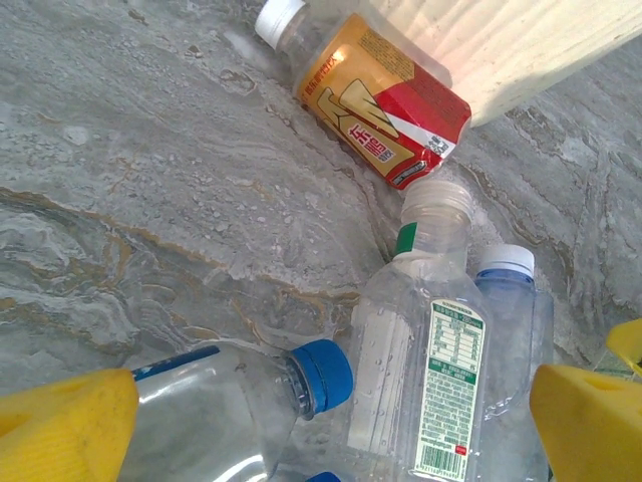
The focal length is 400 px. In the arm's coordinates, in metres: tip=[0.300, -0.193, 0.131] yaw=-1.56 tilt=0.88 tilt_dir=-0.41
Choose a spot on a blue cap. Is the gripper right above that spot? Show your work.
Blue cap: pixel (328, 376)
Where the gripper would land: (252, 385)
Gap right in the image ≈ 0.033 m
Gap up in the image ≈ 0.004 m
Image right, in the arm's axes = (cos(yaw), sin(yaw)) = (cos(-1.56), sin(-1.56)) = (0.011, -1.000)
Image up, in the arm's axes = (-sin(yaw), cos(yaw)) = (1.000, 0.011)
Move = gap right × image right + gap up × image up = 0.033 × (0.011, -1.000) + 0.004 × (1.000, 0.011) = (0.004, -0.033) m
New position = tip + move = (0.300, -0.193) + (0.004, -0.033) = (0.304, -0.226) m
Length of the move = √(0.004² + (-0.033)²) = 0.033 m
Lined up (within 0.02 m)? 0.033 ≥ 0.02, so no
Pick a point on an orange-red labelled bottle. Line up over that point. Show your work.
Orange-red labelled bottle: pixel (386, 95)
Where the gripper would land: (252, 385)
Gap right in the image ≈ 0.060 m
Gap up in the image ≈ 0.146 m
Image right, in the arm's axes = (cos(yaw), sin(yaw)) = (cos(-1.56), sin(-1.56)) = (0.011, -1.000)
Image up, in the arm's axes = (-sin(yaw), cos(yaw)) = (1.000, 0.011)
Move = gap right × image right + gap up × image up = 0.060 × (0.011, -1.000) + 0.146 × (1.000, 0.011) = (0.147, -0.058) m
New position = tip + move = (0.300, -0.193) + (0.147, -0.058) = (0.447, -0.251) m
Length of the move = √(0.147² + (-0.058)²) = 0.158 m
Lined up to begin with (within 0.02 m)? 0.158 ≥ 0.02, so no
